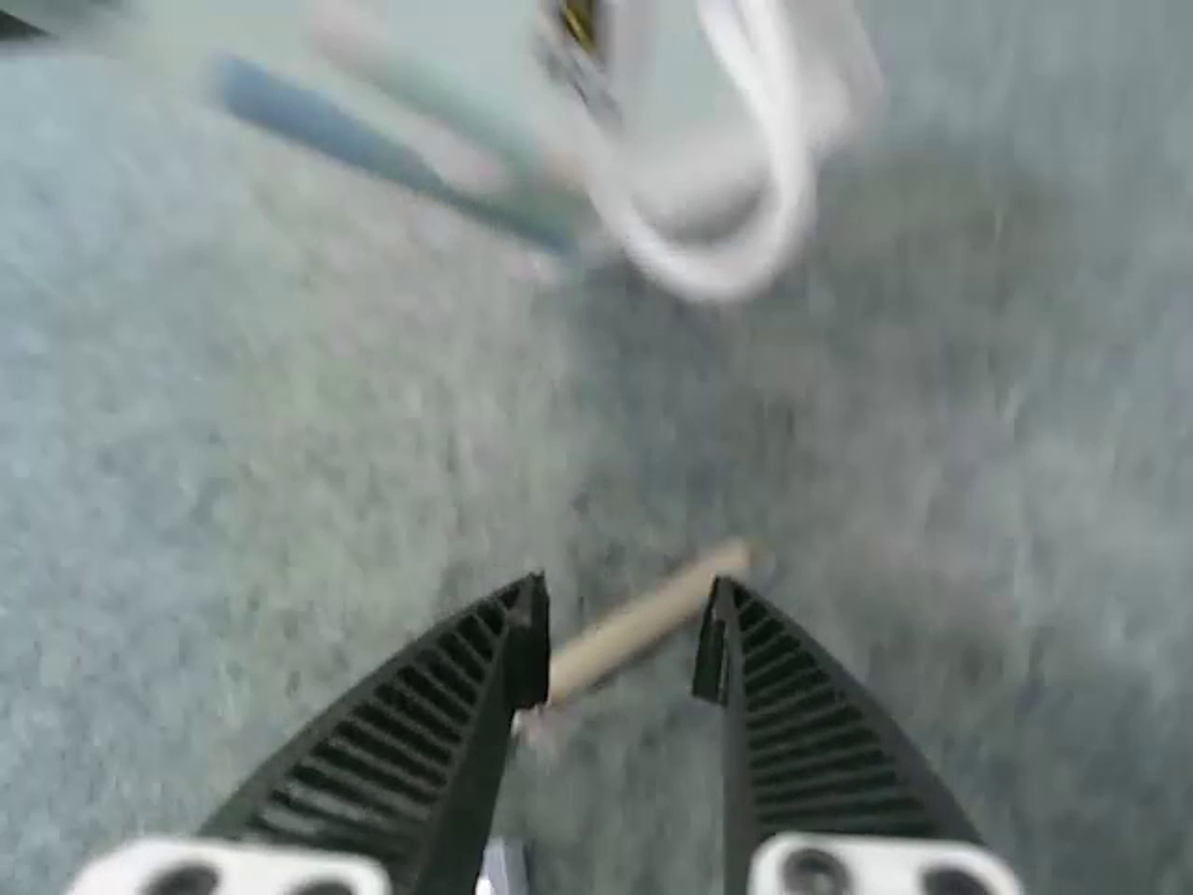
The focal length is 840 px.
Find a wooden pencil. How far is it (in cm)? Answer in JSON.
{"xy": [657, 612], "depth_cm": 22.7}
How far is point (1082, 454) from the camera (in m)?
0.221
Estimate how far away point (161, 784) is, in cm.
24.0
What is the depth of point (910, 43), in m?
0.313
